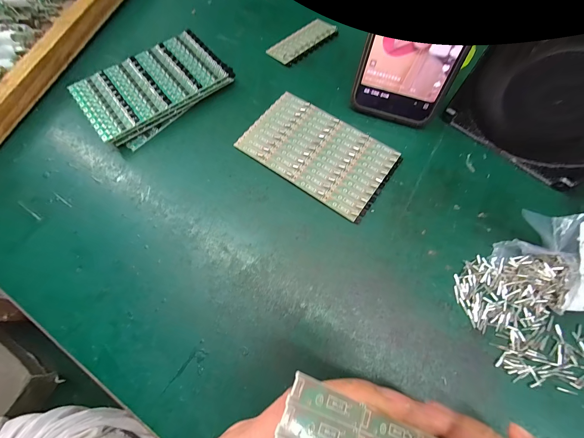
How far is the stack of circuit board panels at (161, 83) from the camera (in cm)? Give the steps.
Edge pixels: (92, 127), (209, 49)
Real size ~ 13.8 cm
Size in pixels = sqrt((209 - 92)**2 + (127 - 49)**2) = 141 px
Focal length ~ 270 px
Distance = focal length * real size / size in pixels = 270 * 13.8 / 141 = 26.4 cm
